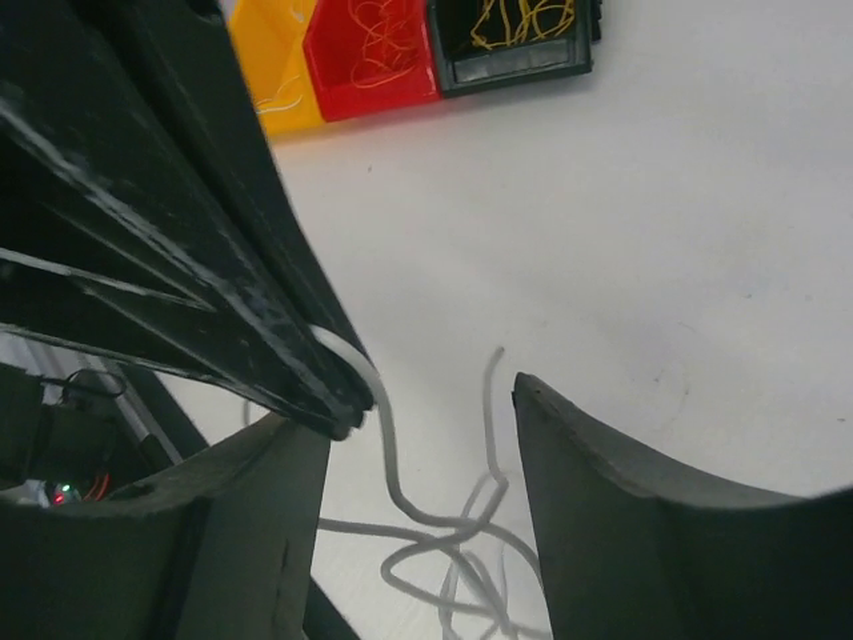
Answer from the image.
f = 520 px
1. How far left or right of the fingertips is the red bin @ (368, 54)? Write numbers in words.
Two inches to the left
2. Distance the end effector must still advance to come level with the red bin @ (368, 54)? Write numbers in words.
Sixteen inches
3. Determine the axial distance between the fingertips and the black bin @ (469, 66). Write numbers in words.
Thirteen inches
